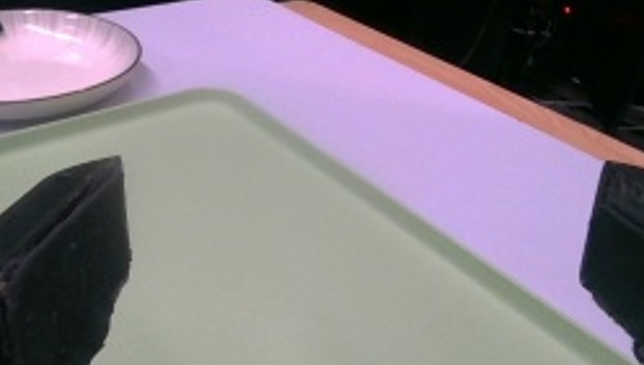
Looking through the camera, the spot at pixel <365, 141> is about forty-five centimetres away.
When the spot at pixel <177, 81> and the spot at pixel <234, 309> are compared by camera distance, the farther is the spot at pixel <177, 81>.
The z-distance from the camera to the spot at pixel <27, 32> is fifty centimetres.
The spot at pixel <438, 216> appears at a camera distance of thirty-eight centimetres.
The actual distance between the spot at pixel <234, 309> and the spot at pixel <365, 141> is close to twenty centimetres.
